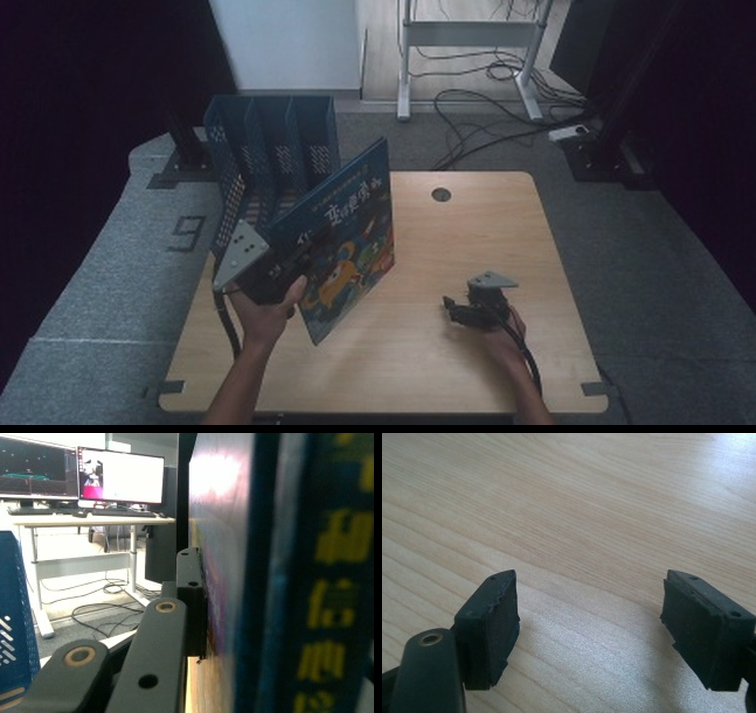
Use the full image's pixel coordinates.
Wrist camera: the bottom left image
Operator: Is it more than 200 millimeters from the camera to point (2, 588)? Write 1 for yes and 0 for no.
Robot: 1
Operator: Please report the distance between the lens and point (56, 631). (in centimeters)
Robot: It's 170.4 centimeters away.
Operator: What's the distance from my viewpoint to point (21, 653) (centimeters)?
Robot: Point (21, 653) sits about 43.1 centimeters away.
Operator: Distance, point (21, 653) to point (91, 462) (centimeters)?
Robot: Just about 174.9 centimeters.
